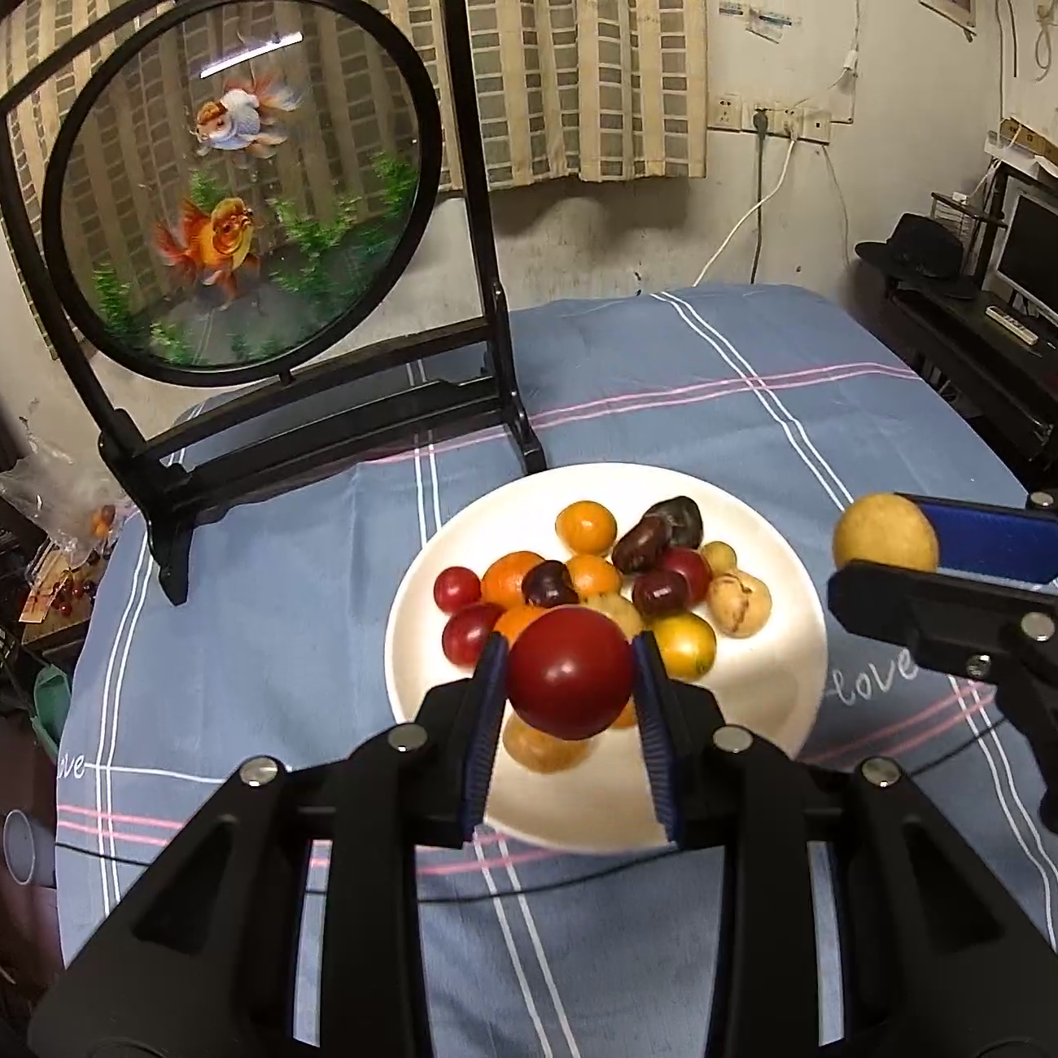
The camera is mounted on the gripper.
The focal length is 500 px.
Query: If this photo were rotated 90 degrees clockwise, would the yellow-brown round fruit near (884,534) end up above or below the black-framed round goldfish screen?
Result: Below
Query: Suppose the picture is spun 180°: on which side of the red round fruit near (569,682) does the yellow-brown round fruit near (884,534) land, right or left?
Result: Left
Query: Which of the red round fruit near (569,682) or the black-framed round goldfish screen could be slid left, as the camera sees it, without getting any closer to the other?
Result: The black-framed round goldfish screen
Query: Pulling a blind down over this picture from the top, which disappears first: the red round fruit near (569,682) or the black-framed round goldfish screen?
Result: The black-framed round goldfish screen
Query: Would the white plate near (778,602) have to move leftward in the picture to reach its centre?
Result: Yes
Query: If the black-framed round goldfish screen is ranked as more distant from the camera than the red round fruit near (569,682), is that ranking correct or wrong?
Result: Correct
